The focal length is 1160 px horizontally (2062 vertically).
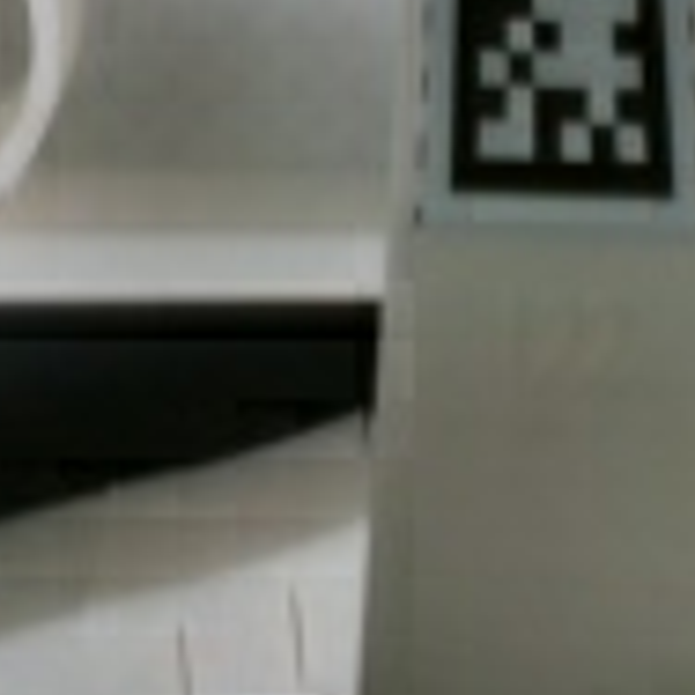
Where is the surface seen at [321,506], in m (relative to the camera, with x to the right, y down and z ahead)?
(-0.005, 0.016, 0.218)

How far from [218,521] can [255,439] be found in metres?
0.019

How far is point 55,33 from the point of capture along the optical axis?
19.5cm

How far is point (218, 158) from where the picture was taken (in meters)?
0.225

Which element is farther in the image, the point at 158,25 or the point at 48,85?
the point at 158,25

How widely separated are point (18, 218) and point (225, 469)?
0.050 meters

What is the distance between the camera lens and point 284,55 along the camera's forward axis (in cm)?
22.2

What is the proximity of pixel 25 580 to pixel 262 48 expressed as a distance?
0.227 ft

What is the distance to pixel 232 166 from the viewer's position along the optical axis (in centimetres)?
22.5

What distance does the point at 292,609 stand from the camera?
0.701 ft

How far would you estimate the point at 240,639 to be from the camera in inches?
8.44

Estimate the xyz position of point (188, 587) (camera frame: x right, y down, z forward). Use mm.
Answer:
(-28, 24, 213)

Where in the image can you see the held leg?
[565,284]

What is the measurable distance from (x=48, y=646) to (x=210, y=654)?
28 mm

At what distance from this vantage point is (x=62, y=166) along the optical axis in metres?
0.223

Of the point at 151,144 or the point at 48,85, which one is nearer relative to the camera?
the point at 48,85

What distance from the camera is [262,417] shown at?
0.238 metres
